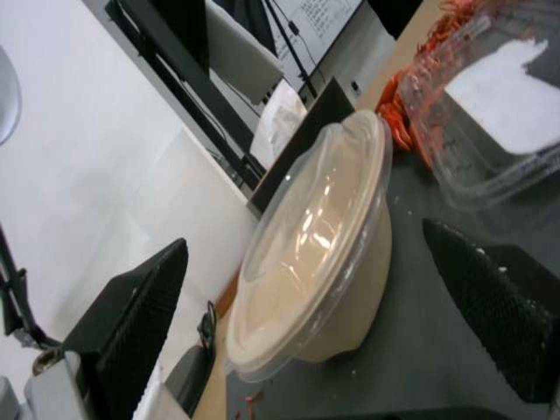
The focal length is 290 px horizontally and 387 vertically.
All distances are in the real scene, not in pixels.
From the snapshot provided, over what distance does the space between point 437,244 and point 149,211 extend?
22.29 inches

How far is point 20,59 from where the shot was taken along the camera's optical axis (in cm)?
51.3

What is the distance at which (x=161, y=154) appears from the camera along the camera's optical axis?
1.872ft

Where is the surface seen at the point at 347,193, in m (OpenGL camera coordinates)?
(0.049, 0.010, -0.206)

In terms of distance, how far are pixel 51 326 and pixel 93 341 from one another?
646mm

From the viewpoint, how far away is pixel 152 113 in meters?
0.562

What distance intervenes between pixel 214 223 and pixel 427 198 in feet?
1.366

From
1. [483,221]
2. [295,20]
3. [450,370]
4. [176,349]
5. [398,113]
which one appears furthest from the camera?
[295,20]

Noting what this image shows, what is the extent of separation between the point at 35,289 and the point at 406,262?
66.3 centimetres

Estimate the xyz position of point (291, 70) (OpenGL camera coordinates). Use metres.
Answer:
(0.104, 0.940, -2.483)

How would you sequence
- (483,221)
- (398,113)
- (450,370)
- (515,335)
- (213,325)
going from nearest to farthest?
(515,335), (450,370), (483,221), (398,113), (213,325)

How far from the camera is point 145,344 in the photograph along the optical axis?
0.086 meters

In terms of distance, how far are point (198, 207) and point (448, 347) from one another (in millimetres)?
489

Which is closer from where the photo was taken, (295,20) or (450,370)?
(450,370)

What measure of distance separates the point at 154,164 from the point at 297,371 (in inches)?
17.95

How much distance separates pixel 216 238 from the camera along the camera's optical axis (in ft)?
1.902

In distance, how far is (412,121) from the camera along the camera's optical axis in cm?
29.5

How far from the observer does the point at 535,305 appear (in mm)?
68

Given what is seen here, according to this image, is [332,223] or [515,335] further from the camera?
[332,223]

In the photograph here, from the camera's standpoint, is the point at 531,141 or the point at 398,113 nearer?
the point at 531,141

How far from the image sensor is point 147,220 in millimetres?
575

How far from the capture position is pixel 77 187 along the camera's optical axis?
21.57 inches

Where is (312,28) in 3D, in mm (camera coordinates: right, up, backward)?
(294, 1215, -2481)
